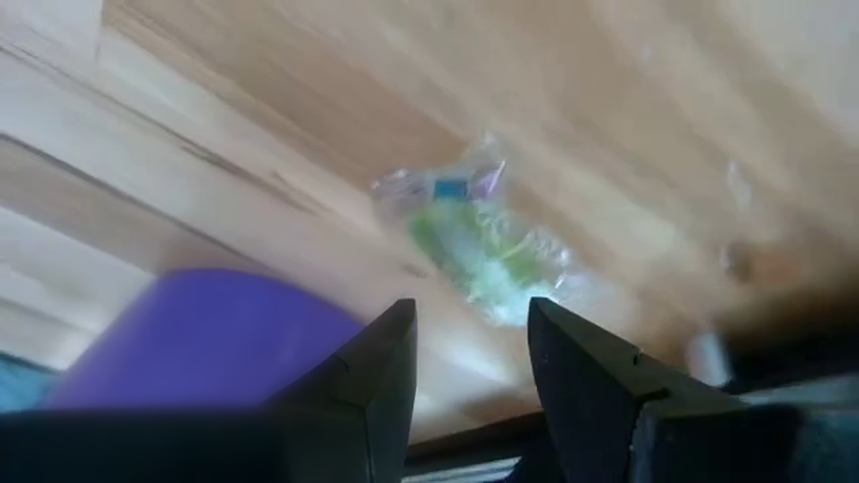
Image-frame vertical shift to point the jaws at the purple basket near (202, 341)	Down
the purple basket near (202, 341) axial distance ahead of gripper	2.4 centimetres
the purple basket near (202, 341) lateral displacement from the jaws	8.6 centimetres left
